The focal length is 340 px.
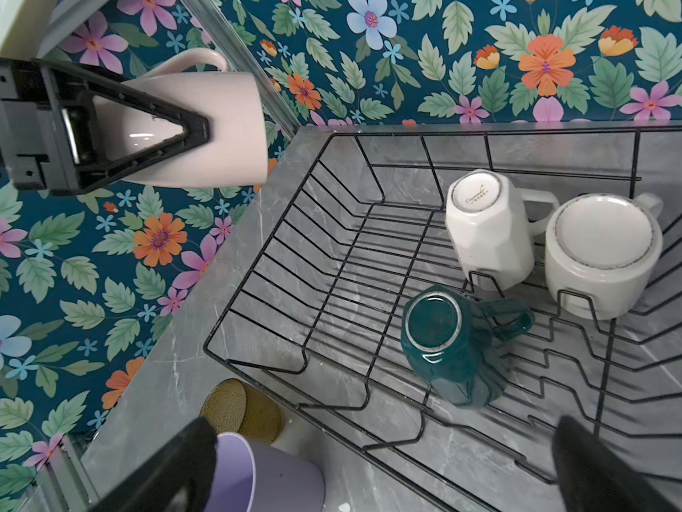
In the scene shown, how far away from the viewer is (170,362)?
63.9cm

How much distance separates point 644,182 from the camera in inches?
14.09

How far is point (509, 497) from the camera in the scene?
0.300 metres

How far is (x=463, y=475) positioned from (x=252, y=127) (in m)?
0.347

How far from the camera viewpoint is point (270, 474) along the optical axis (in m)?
0.313

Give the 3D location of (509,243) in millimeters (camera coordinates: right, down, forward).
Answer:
(158, -11, 302)

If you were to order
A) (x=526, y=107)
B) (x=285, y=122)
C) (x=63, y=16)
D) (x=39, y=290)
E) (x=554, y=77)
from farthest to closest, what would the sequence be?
(x=285, y=122) → (x=39, y=290) → (x=63, y=16) → (x=526, y=107) → (x=554, y=77)

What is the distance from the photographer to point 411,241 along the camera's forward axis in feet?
1.560

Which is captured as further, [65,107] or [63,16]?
[63,16]

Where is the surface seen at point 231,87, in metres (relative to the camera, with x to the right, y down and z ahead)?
(-0.076, -0.112, 0.244)

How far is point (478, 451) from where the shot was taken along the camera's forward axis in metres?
0.328

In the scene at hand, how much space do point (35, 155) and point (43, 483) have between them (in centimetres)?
68.6

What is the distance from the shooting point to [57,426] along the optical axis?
66.8 cm

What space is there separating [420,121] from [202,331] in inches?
20.92

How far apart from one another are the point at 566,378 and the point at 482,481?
122 mm

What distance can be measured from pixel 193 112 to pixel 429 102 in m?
0.443

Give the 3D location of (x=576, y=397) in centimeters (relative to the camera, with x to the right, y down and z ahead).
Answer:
(22.0, 12.2, 30.1)

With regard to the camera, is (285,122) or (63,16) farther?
(285,122)

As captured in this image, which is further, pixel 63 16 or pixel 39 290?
pixel 39 290

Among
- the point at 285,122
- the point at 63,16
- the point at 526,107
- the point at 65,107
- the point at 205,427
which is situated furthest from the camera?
the point at 285,122

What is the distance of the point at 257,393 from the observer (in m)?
0.428

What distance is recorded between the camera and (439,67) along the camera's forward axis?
1.637 feet

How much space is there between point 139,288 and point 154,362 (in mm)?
141
